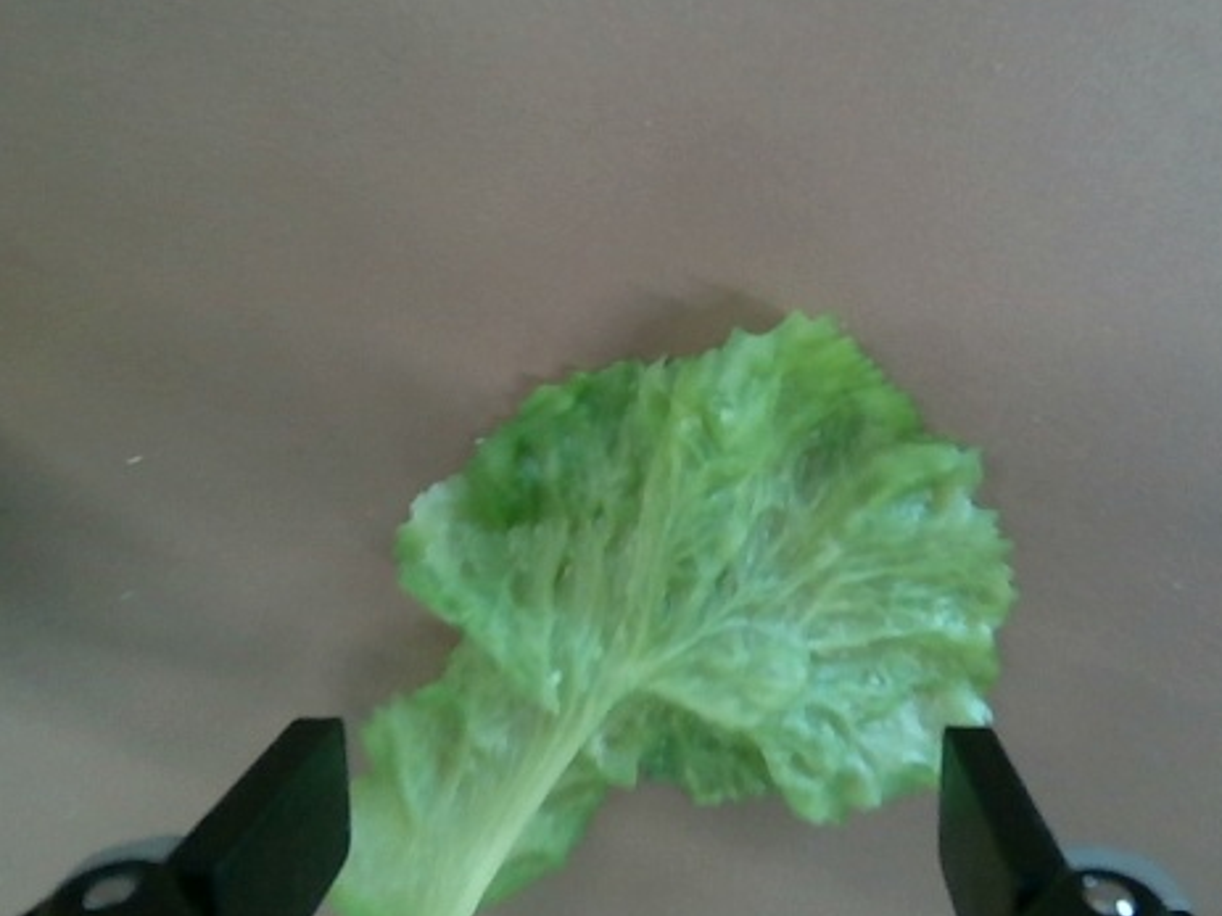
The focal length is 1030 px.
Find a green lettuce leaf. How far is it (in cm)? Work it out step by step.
Position in the image: (721, 576)
Endpoints: (364, 747), (979, 480)
Size in the image = sqrt((979 - 364)**2 + (747 - 480)**2) = 670 px
Real size ~ 13.9 cm
Distance from the camera = focal length * real size / size in the image = 1030 * 13.9 / 670 = 21.4 cm
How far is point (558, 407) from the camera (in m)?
0.208
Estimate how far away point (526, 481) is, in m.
0.209
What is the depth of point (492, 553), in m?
0.206
